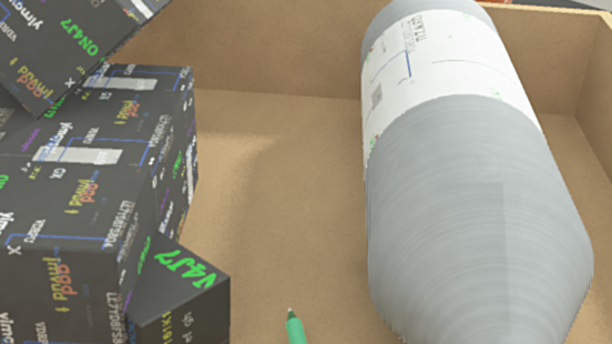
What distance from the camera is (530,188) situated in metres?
0.294

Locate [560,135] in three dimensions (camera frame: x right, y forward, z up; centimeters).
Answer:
(16.7, 53.0, 2.4)

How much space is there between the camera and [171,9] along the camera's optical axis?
0.534 meters

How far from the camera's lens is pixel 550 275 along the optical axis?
27.9 cm

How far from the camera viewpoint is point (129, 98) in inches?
15.06

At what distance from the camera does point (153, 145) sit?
342 millimetres

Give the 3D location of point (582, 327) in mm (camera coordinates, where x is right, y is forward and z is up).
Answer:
(125, 360, -70)

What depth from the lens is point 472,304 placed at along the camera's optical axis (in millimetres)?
270

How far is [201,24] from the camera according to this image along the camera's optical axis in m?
0.538

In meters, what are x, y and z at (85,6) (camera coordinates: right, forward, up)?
(-0.092, 0.341, 0.069)

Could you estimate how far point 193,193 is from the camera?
43.5 cm

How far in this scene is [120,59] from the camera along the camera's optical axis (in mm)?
553
